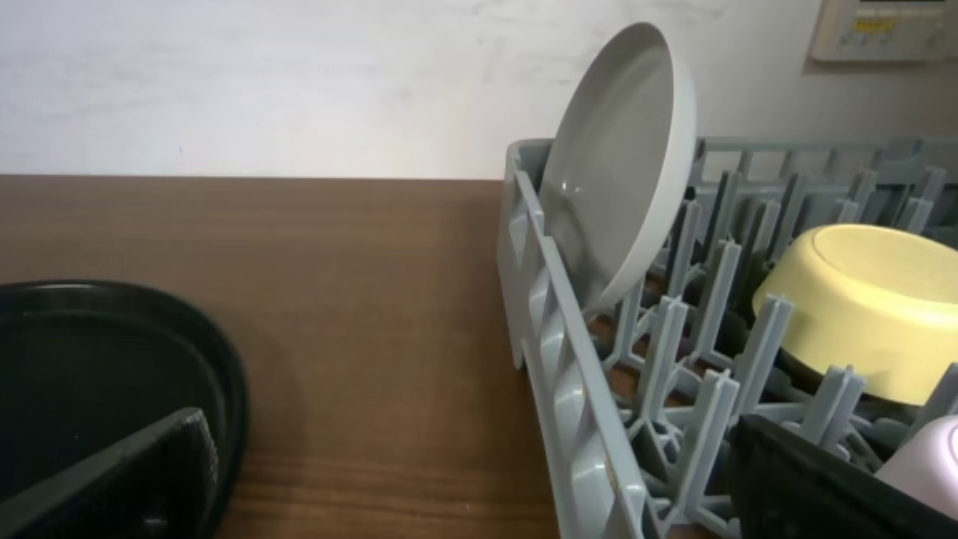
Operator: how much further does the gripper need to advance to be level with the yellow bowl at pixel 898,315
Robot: 146 mm
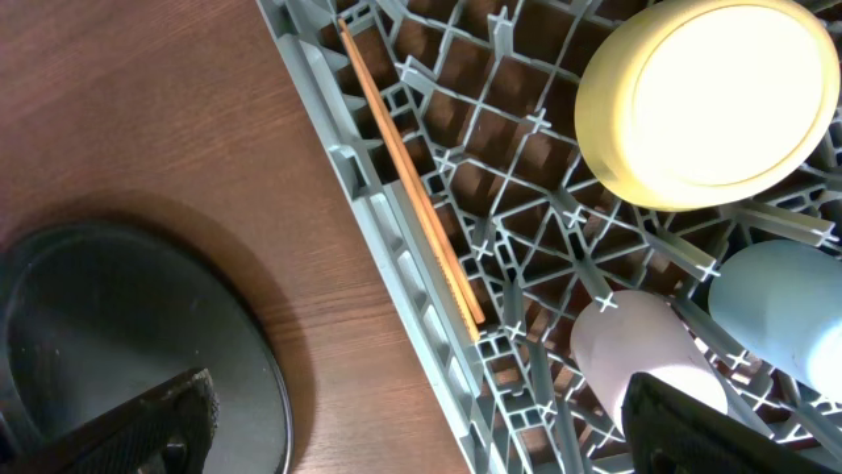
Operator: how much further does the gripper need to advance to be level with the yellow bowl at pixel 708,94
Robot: 139 mm
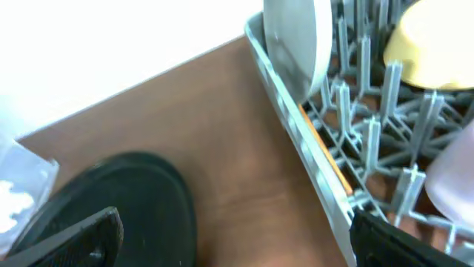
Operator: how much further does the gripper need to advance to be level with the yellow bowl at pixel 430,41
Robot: 175 mm
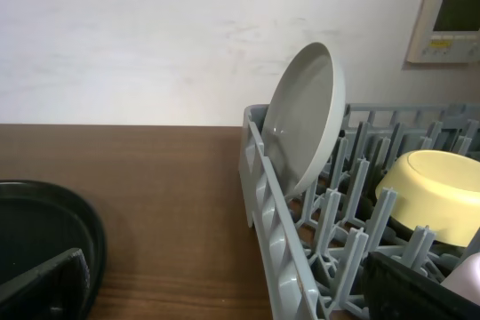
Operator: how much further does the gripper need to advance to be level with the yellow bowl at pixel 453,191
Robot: 150 mm
